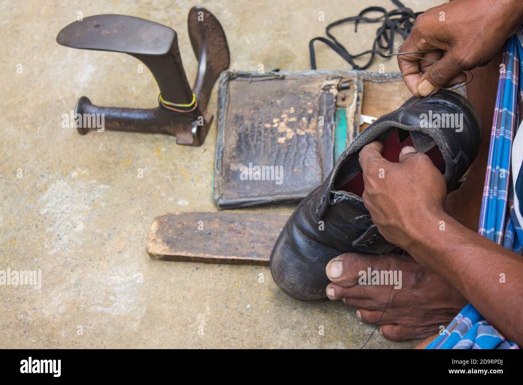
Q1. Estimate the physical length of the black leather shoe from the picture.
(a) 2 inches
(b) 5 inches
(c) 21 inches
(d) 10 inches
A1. d

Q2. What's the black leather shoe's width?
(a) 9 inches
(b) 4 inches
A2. b

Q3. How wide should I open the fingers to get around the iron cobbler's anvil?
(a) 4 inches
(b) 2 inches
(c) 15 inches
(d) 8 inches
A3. d

